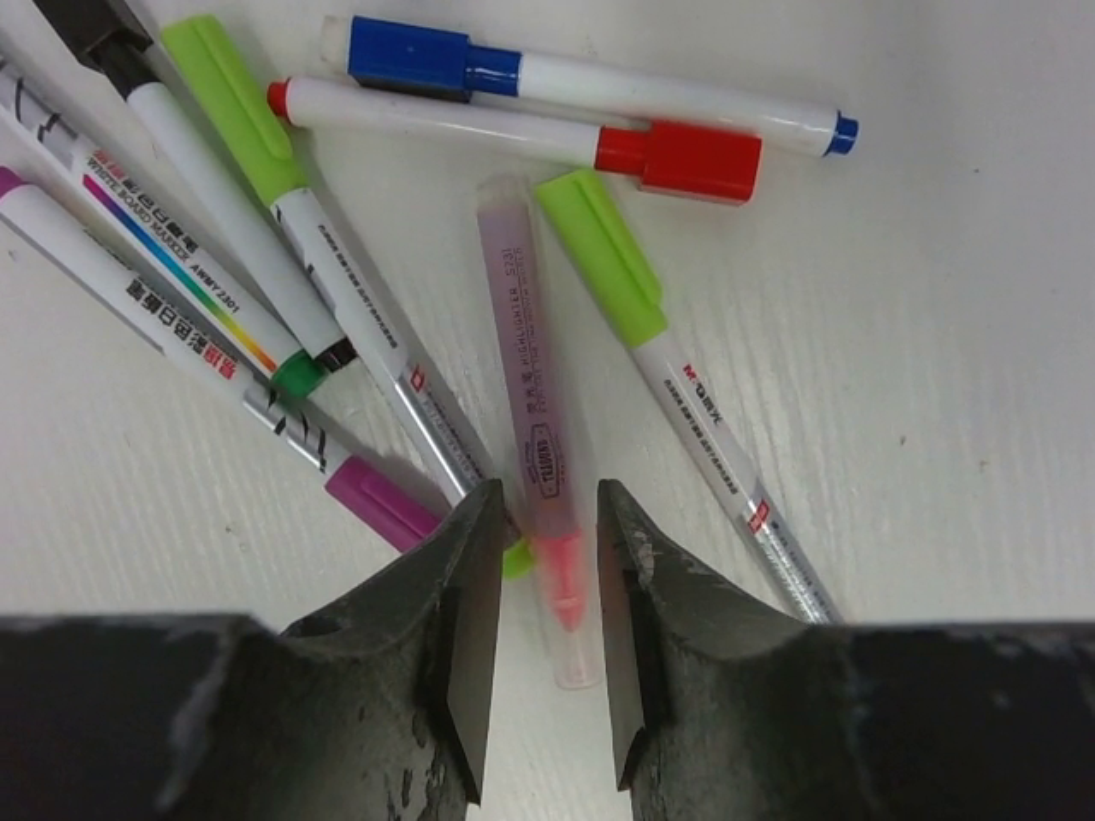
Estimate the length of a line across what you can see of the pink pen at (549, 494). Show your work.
True size: about 12.5 cm
Opposite edges: (495, 177), (582, 687)
Size in pixels = sqrt((582 - 495)^2 + (687 - 177)^2) = 517 px
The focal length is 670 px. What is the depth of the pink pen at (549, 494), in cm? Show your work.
Distance from the camera = focal length * true size / size in pixels = 670 * 12.5 / 517 = 16.2 cm
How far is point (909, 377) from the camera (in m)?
0.155
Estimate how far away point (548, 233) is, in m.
0.150
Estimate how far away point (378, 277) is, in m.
0.152
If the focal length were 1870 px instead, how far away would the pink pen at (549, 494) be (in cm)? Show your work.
Distance from the camera = focal length * true size / size in pixels = 1870 * 12.5 / 517 = 45.2 cm
